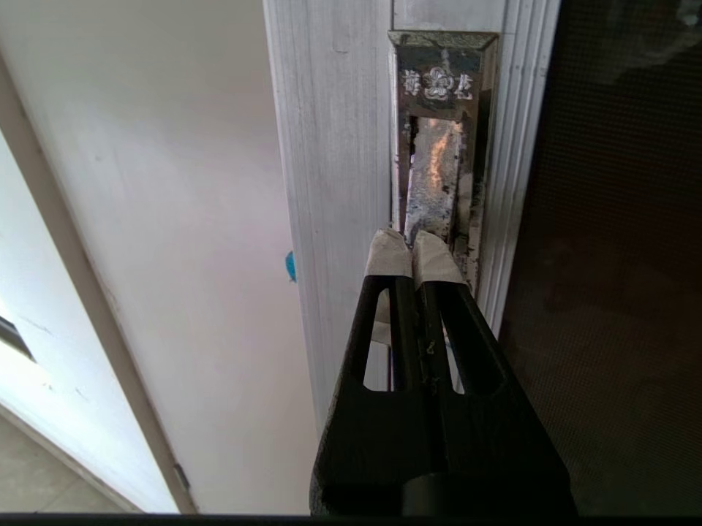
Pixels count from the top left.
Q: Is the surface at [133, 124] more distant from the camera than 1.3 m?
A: No.
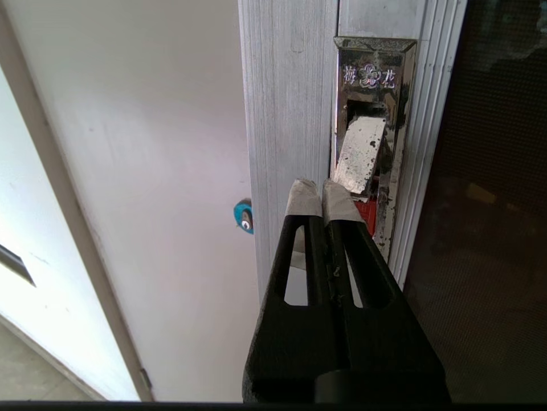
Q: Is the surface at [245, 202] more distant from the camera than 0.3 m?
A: Yes.
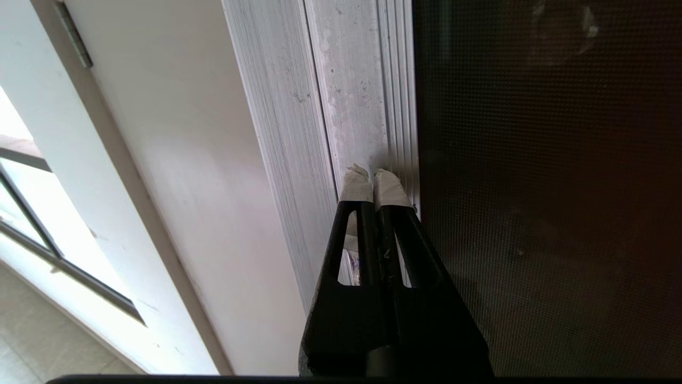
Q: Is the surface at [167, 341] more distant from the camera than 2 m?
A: No.
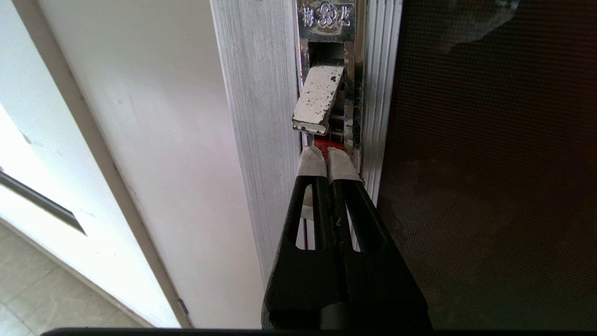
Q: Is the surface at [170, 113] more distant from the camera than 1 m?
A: No.
